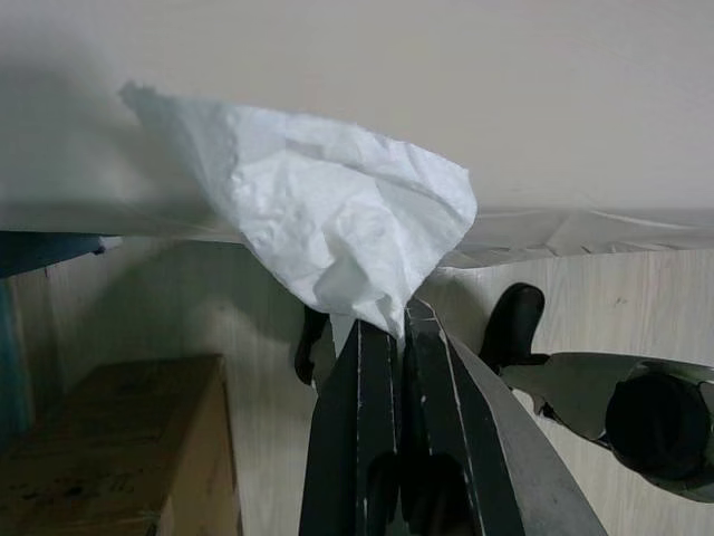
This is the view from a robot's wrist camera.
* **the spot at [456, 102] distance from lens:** 0.245 m.
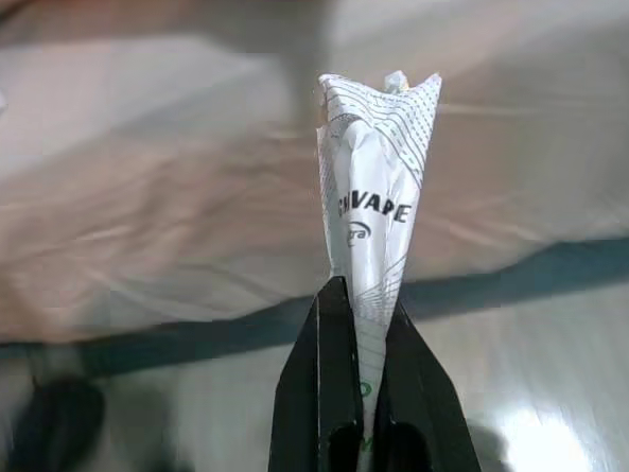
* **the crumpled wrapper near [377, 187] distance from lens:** 0.086 m.
